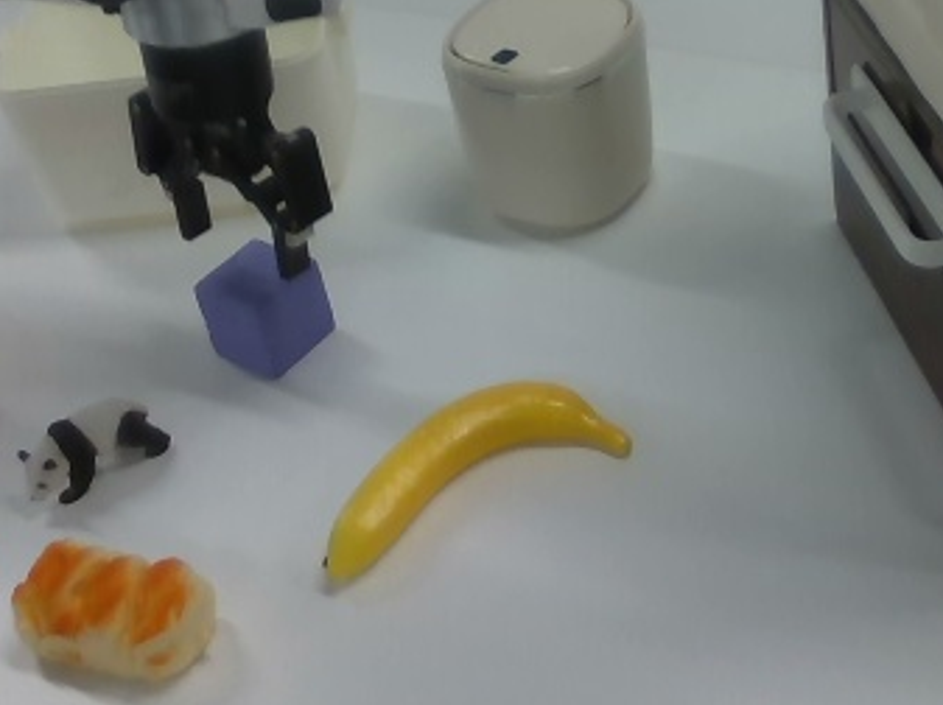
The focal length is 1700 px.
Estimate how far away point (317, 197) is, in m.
1.037
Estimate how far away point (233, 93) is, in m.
1.009
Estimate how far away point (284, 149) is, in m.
1.008
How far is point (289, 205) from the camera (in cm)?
102.4
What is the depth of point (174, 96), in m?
1.005
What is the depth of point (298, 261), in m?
1.058
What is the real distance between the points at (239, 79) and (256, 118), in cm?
3.0
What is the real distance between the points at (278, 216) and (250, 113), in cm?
6.7
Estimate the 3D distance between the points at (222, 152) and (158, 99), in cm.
5.1
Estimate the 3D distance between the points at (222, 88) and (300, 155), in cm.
6.1
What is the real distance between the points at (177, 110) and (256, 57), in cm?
5.6
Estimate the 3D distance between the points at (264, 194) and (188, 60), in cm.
10.0
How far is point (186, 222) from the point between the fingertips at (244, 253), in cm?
4.6
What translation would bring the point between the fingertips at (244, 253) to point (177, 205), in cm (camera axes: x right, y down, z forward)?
-4.4, -3.1, 0.4
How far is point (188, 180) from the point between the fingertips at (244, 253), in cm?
6.1
